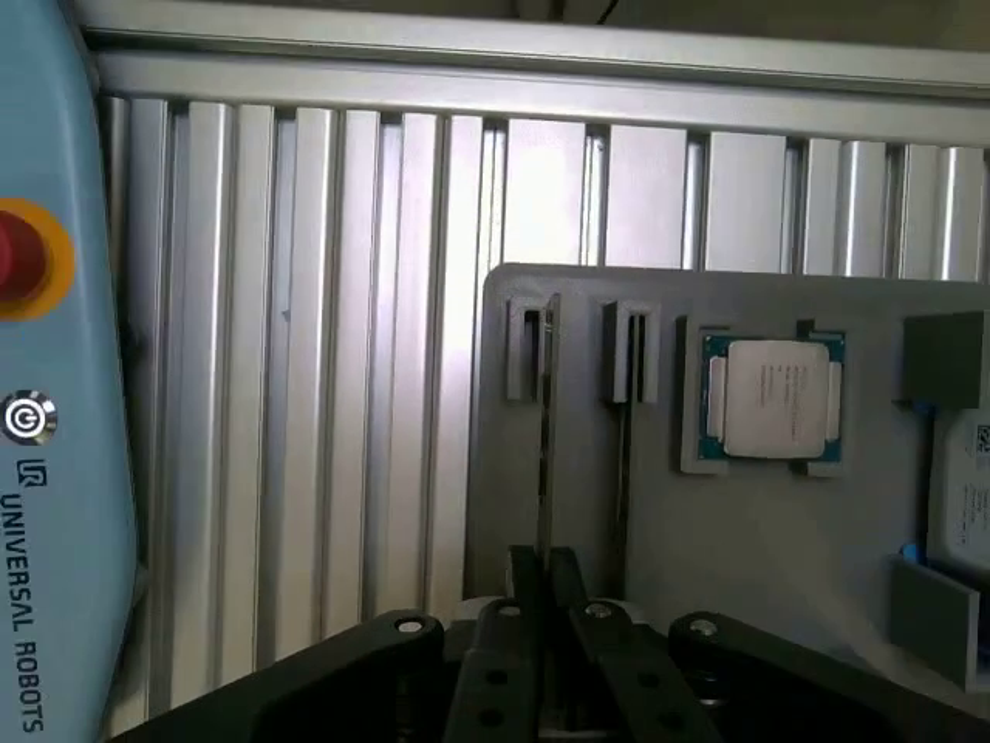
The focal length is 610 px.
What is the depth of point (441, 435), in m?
0.235
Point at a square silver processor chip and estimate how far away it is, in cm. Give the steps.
Position in the image: (775, 398)
Endpoints: (774, 341), (774, 457)
Span in pixels = 457 − 341 = 116 px
Physical span ≈ 4.1 cm
Depth = focal length × physical span / span in pixels = 610 × 4.1 / 116 = 21.6 cm
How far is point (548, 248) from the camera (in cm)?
23.5
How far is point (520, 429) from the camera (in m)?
0.228
